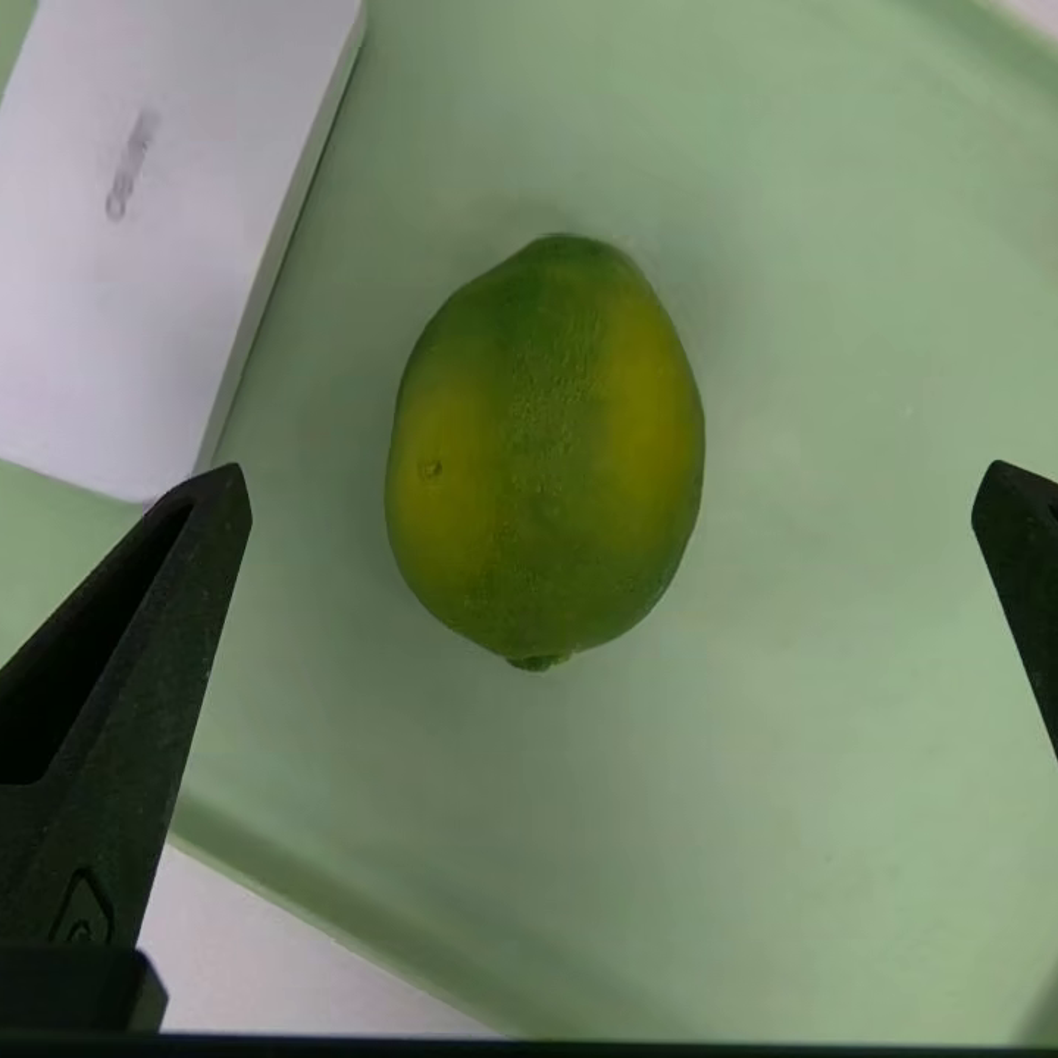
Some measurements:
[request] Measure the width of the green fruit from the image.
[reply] 2.3 in.
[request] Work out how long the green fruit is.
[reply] 3.3 in.
